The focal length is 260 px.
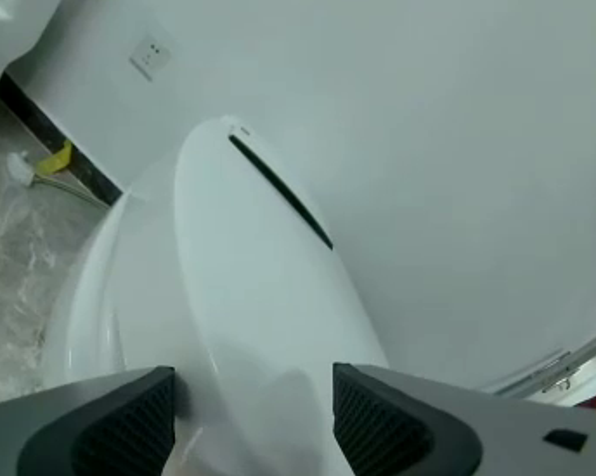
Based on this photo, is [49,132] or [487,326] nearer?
[49,132]

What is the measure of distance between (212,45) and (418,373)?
5.020 ft

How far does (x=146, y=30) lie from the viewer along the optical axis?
1.481 ft

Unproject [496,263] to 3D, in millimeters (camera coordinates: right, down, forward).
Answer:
(711, 92, 849)

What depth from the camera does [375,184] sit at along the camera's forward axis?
27.19 inches

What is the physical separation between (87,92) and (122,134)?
0.16 meters

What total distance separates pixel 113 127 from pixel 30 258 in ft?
1.33

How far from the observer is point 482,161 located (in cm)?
65.7

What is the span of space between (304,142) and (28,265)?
0.73m

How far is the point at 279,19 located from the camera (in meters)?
0.47

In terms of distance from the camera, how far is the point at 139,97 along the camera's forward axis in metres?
0.54

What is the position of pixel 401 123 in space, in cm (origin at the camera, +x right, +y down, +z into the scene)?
(25.8, -27.7, 60.8)

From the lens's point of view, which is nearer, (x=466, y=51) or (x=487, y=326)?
(x=466, y=51)

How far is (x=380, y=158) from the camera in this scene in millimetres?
654

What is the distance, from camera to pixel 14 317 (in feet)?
1.12

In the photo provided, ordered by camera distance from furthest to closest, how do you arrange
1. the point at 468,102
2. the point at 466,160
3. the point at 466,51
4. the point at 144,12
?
the point at 466,160, the point at 468,102, the point at 466,51, the point at 144,12

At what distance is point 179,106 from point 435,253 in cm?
85.7

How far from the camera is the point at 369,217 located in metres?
0.74

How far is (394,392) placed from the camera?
0.07 metres

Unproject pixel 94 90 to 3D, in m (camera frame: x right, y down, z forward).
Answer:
(-0.524, -0.398, 0.510)

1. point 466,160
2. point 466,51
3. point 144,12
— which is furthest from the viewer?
point 466,160

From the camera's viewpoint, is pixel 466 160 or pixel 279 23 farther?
pixel 466 160

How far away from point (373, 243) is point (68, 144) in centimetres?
96.5
